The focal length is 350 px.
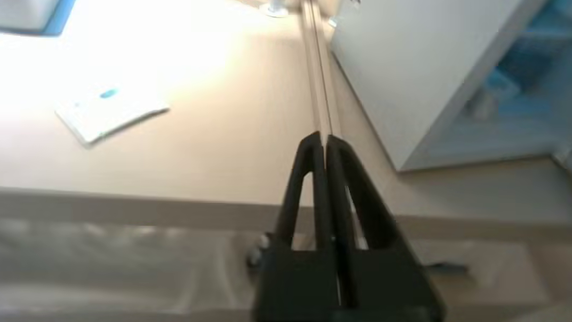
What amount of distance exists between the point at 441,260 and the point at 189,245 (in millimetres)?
651

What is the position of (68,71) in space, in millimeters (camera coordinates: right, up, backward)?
(-331, 136, -537)

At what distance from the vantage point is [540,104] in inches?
24.55

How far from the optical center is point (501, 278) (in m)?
1.023

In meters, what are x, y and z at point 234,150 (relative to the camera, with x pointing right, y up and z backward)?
(-0.074, 0.015, -0.503)

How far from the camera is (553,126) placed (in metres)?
0.600

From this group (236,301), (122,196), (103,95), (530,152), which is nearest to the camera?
(122,196)

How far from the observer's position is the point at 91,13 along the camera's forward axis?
0.638m

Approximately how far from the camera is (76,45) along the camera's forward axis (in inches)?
22.75

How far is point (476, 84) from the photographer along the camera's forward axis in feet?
1.260

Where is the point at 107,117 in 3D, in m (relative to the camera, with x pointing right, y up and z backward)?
(-0.247, 0.060, -0.488)

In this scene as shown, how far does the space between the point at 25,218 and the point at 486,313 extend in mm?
1177

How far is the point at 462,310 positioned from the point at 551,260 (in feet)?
1.040

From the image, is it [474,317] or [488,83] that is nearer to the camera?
[488,83]

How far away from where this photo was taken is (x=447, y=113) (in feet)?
1.374

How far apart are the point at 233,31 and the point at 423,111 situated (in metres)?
0.412

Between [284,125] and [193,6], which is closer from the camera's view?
[284,125]

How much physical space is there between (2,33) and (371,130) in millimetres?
611

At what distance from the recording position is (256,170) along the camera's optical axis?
0.488 meters

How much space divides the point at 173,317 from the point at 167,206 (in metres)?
0.564

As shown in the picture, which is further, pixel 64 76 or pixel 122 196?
pixel 64 76

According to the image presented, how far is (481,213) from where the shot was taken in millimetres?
520

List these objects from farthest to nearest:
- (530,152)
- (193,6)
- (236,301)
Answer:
(236,301), (193,6), (530,152)
